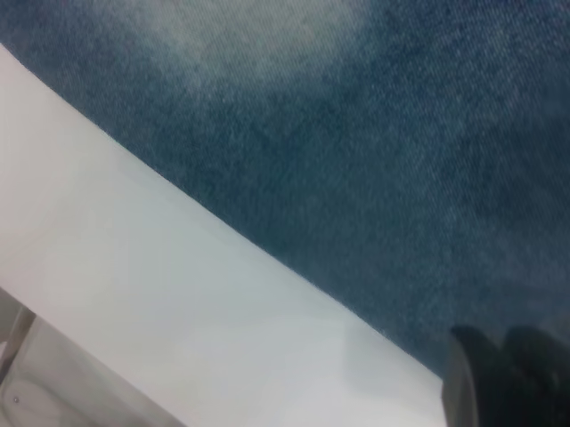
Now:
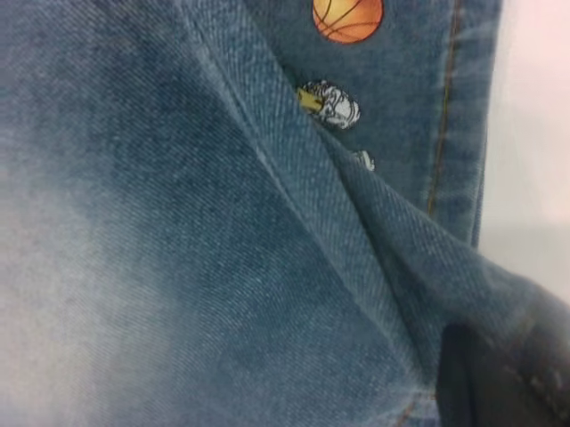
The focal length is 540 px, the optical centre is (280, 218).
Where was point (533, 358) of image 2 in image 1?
on the gripper
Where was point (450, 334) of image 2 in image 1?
on the gripper
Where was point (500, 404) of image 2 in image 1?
on the gripper
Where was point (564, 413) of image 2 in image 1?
on the gripper
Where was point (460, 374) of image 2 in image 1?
on the gripper
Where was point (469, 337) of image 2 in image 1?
on the gripper
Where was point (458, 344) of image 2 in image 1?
on the gripper
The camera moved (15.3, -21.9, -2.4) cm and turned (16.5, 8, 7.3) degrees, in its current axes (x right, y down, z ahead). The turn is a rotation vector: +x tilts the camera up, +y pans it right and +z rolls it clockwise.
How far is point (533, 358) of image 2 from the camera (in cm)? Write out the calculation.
Same point in image 1: it moves with the camera, so can't triangulate
Depth ≈ 11.5 cm
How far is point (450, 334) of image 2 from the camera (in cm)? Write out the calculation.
Same point in image 1: it moves with the camera, so can't triangulate
Depth ≈ 12.0 cm
